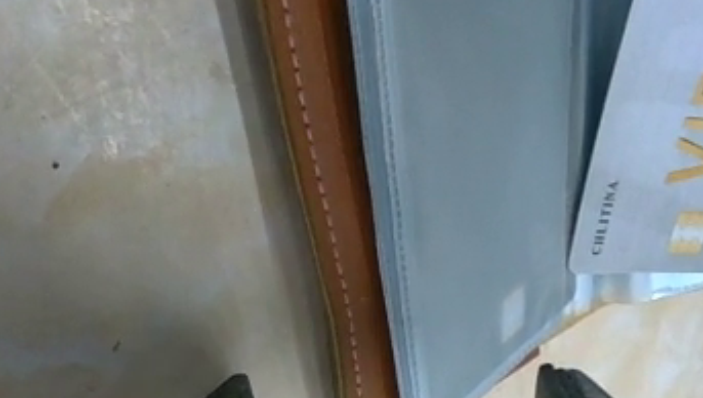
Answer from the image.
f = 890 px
Prompt: Could you work out the distance between the point at [384, 376] and the point at [177, 362]?
Options: 4.2cm | 2.6cm
Response: 4.2cm

Prompt: Please tell me the depth of the point at [253, 280] as seen from the camera.
Options: 22.2cm | 14.9cm
Response: 14.9cm

Prompt: Report the point-to-point distance between the point at [253, 280] and the point at [654, 353].
Options: 7.8cm | 14.3cm
Response: 14.3cm

Prompt: Which sits closer to the camera, the point at [384, 376] or the point at [177, 362], in this frame?
Options: the point at [384, 376] | the point at [177, 362]
Response: the point at [177, 362]

